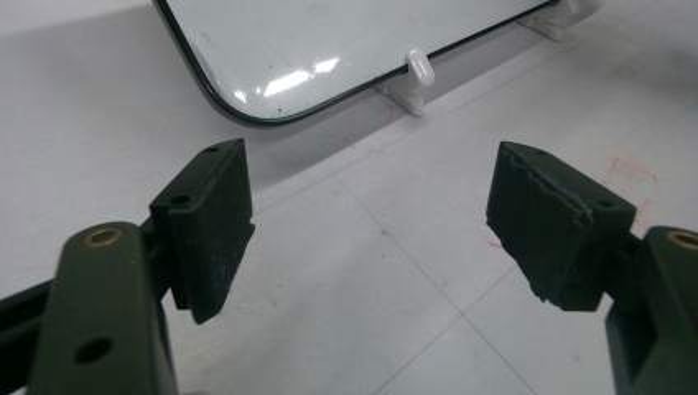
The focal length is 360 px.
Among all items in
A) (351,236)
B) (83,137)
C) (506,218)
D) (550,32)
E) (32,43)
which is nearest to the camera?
(506,218)

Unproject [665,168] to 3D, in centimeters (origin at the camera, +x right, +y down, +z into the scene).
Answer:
(19.7, -1.8, 22.0)

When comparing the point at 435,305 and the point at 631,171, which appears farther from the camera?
the point at 631,171

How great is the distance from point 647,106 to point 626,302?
0.263 meters

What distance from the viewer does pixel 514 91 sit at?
0.830 feet

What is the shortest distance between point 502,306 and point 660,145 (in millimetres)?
179

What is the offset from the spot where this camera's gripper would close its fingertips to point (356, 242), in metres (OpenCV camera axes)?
(-0.001, 0.026, 0.061)

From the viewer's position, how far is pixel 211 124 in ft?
0.678

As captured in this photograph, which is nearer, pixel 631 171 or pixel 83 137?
pixel 83 137

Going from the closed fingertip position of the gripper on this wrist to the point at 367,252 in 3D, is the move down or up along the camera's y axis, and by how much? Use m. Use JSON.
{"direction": "down", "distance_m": 0.030}

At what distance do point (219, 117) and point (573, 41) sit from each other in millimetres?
298

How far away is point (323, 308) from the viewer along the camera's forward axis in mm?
148

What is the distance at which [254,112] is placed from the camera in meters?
0.162

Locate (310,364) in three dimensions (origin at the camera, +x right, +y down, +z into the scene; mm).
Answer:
(-15, 63, 135)

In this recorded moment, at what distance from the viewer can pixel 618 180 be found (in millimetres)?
210

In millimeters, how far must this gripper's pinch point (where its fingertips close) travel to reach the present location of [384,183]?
85

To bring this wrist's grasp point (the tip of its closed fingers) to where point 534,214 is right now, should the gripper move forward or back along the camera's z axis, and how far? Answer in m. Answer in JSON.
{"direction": "back", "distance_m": 0.018}

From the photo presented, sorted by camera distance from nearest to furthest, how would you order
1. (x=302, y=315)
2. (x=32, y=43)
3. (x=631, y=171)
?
(x=302, y=315)
(x=631, y=171)
(x=32, y=43)

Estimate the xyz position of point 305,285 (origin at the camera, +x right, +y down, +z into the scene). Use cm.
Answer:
(-1.9, 3.8, 15.4)

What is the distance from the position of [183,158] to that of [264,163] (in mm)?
43

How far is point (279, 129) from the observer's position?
209 millimetres

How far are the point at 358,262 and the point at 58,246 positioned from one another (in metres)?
0.131

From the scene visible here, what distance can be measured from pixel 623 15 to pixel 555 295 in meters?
0.394

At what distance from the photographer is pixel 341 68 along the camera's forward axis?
18.4 centimetres

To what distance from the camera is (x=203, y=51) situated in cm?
15.2

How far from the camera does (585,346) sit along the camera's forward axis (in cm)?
14.8

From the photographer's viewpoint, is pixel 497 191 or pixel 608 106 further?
pixel 608 106
